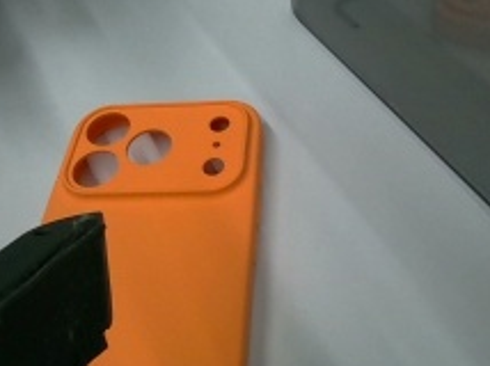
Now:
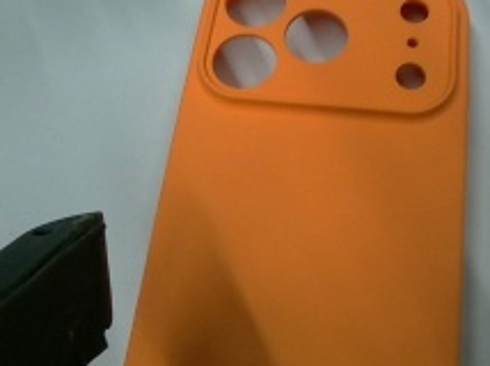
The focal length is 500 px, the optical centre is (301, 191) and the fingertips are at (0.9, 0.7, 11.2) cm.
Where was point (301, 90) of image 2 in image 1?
[135, 183]
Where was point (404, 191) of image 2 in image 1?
[206, 244]
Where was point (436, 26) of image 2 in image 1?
[234, 132]
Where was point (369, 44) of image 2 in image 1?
[186, 148]
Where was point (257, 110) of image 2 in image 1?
[103, 201]
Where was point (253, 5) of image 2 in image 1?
[108, 132]
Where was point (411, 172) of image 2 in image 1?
[211, 231]
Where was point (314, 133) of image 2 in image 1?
[144, 212]
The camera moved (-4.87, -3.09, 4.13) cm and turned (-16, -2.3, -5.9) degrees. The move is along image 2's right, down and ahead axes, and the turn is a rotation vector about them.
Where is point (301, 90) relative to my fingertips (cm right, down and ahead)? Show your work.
Same point in image 1: (135, 183)
Lens distortion: small
Without the rotation = (135, 183) rotated by (16, 2.3, 5.9) degrees = (159, 23)
Disparity in x = 159 - 301 = -142 px
Pixels from centre = 159 - 301 = -142 px
Depth = (focal length * move right - pixels from centre * move ahead) / disparity = (500 * (-4.87) - (-142) * 4.13) / (-142) = (-2435 - (-586.46)) / (-142) = -1848.54 / (-142) = 13.0 cm
Right of the camera = (x - centre x) * depth / focal length = (301 - 301) * 13.0 / 500 = 0.0 cm
Down from the camera = (y - centre y) * depth / focal length = (90 - 191) * 13.0 / 500 = -2.6 cm
Offset = (right, down, depth) - fingertips = (0.0, -2.6, 13.0) - (0.9, 0.7, 11.2) = (-0.9, -3.3, 1.8) cm
Is that point where the fingertips would close? no
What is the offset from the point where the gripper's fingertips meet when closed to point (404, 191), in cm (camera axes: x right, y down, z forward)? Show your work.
Same point in image 1: (206, 244)
Lens distortion: small
Without the rotation = (206, 244) rotated by (16, 2.3, 5.9) degrees = (228, 94)
Disparity in x = 228 - 404 = -176 px
Pixels from centre = 228 - 301 = -73 px
Depth = (focal length * move right - pixels from centre * move ahead) / disparity = (500 * (-4.87) - (-73) * 4.13) / (-176) = (-2435 - (-301.49)) / (-176) = -2133.51 / (-176) = 12.1 cm
Right of the camera = (x - centre x) * depth / focal length = (404 - 301) * 12.1 / 500 = 2.5 cm
Down from the camera = (y - centre y) * depth / focal length = (191 - 191) * 12.1 / 500 = 0.0 cm
Offset = (right, down, depth) - fingertips = (2.5, 0.0, 12.1) - (0.9, 0.7, 11.2) = (1.6, -0.7, 0.9) cm
Is that point where the fingertips would close? maybe
